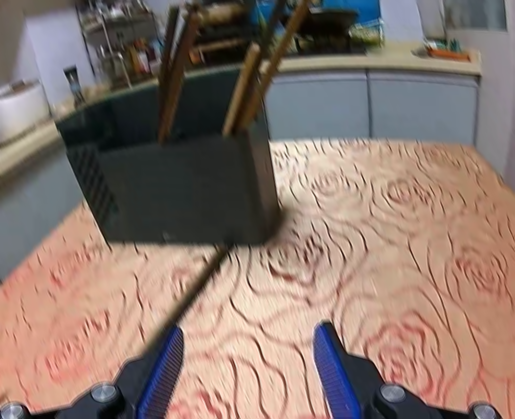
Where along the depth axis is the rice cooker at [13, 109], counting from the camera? 86.3 cm
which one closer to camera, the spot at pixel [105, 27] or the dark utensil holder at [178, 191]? The dark utensil holder at [178, 191]
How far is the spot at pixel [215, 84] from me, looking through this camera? 27.6 cm
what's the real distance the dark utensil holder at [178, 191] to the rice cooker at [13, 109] 102.6 cm
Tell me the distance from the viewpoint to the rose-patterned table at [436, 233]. 28.5 cm
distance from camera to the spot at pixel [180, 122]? 30.4 cm
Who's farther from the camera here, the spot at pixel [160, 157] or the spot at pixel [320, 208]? The spot at pixel [320, 208]
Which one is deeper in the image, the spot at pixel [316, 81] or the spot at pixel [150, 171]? The spot at pixel [316, 81]
